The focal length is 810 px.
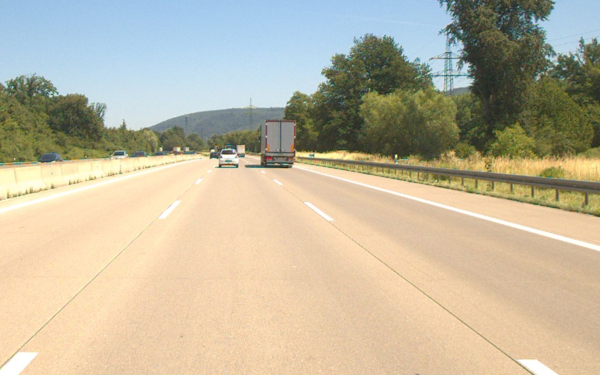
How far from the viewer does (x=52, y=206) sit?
20.8m

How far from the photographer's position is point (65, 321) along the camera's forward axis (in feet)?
23.1

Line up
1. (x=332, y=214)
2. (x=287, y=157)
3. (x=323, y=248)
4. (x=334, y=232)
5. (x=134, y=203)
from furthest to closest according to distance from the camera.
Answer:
(x=287, y=157) → (x=134, y=203) → (x=332, y=214) → (x=334, y=232) → (x=323, y=248)

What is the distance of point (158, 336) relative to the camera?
22.0 feet

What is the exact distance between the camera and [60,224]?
15.9m

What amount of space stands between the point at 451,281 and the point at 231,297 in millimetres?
2801

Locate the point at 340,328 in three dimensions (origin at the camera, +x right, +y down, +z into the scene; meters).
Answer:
(0.35, 1.15, 7.08)

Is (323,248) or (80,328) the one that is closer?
(80,328)

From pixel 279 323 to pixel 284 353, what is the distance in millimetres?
1087

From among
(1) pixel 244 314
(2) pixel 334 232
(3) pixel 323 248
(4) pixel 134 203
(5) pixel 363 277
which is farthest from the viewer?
(4) pixel 134 203

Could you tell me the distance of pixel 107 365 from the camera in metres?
5.86

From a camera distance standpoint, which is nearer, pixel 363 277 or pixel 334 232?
pixel 363 277

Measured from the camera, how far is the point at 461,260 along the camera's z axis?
11539 millimetres

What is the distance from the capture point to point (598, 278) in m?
10.2

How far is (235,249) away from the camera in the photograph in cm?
1236

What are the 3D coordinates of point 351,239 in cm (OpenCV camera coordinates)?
(87, 84, 1402)

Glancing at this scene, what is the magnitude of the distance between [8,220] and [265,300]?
32.9 ft

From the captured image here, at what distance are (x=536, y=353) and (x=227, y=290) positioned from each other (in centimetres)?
352

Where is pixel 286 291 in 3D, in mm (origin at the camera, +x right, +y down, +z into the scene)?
(-145, 1060, 8827)

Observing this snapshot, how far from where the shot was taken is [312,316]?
7.50 m

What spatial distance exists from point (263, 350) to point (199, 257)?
5.17 meters

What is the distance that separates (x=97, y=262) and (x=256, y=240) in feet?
11.6

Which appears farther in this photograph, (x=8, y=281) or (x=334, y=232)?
(x=334, y=232)
